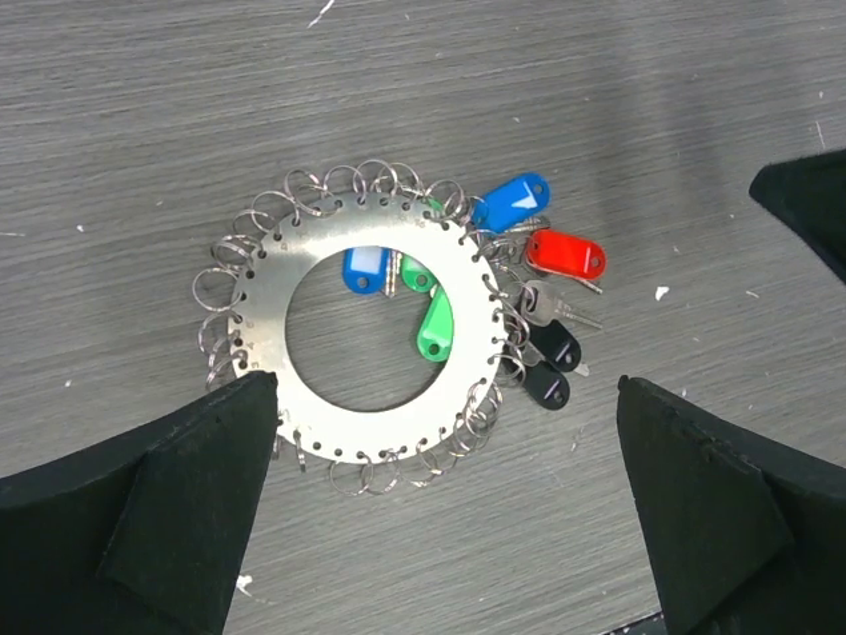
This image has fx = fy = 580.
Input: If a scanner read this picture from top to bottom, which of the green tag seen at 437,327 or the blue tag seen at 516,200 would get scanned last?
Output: The green tag.
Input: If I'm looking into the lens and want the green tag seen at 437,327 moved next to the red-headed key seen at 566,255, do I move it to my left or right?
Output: Left.
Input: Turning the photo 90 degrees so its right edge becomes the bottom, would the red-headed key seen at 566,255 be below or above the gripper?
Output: Below.
